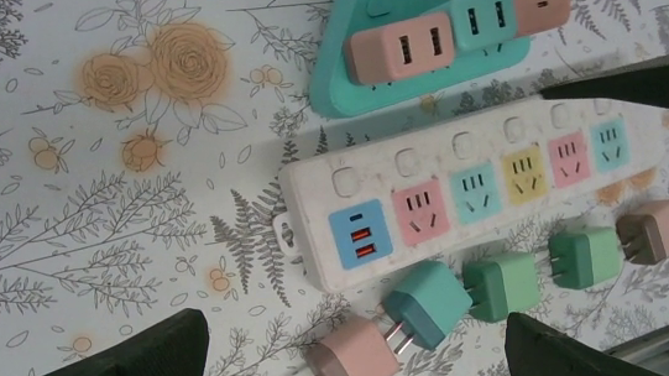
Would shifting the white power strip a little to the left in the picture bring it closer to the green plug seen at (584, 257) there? No
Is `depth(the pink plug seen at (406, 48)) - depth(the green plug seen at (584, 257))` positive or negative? Negative
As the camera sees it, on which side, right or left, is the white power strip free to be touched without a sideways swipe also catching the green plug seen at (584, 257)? Left
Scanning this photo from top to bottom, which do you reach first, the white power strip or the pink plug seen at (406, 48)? The pink plug
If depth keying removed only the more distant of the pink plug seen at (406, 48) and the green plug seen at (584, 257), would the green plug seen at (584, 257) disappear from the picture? Yes
